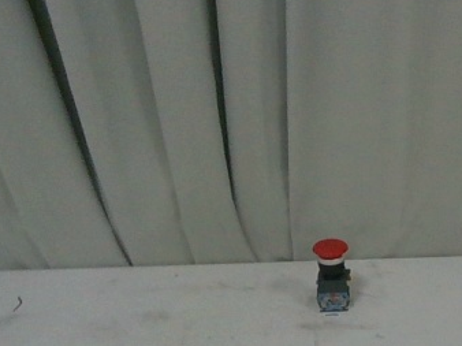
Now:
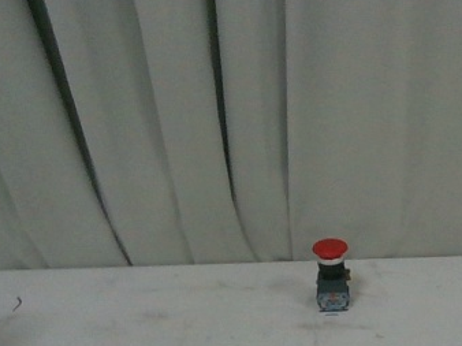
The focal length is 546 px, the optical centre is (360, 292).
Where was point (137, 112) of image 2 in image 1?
[138, 113]
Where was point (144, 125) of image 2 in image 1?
[144, 125]
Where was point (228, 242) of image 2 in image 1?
[229, 242]
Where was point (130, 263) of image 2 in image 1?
[131, 263]
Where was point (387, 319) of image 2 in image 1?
[387, 319]
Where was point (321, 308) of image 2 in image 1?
[322, 308]
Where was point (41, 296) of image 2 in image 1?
[42, 296]
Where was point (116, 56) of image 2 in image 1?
[117, 57]
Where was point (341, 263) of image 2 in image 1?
[341, 263]
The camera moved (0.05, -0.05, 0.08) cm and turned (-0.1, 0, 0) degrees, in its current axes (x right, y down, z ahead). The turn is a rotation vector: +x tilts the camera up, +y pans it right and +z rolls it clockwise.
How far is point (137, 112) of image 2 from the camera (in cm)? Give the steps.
Same point in image 1: (138, 113)
Lens distortion: small
With the camera's turn undone = (138, 113) rotated by (0.1, 0, 0) degrees = (138, 112)
Disparity in x = 138 - 137 = 1 px, too small to triangulate
Estimated depth ≈ 58.5 cm
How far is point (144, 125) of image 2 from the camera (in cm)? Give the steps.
Same point in image 1: (144, 125)
Lens distortion: small
With the camera's turn undone = (144, 125) rotated by (0.1, 0, 0) degrees = (144, 124)
Disparity in y = 124 - 125 = -1 px, too small to triangulate
Estimated depth ≈ 59.4 cm
